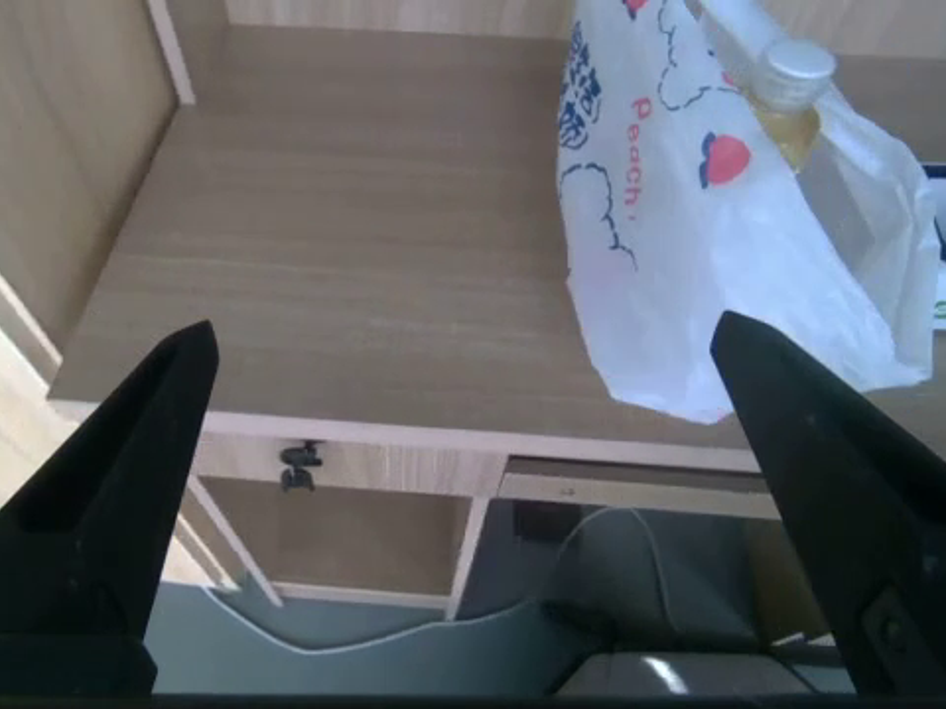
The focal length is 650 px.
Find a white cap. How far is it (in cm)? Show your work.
Position in the image: (793, 71)
Edges: (774, 108), (808, 41)
Apparent size = sqrt((808 - 774)^2 + (108 - 41)^2) = 75 px
Actual size: about 4.1 cm
Depth = focal length * actual size / apparent size = 650 * 4.1 / 75 = 35.5 cm
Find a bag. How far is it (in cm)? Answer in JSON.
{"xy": [698, 229], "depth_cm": 34.7}
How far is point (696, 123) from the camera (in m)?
0.349
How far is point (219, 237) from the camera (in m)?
0.522
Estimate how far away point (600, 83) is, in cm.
42.7
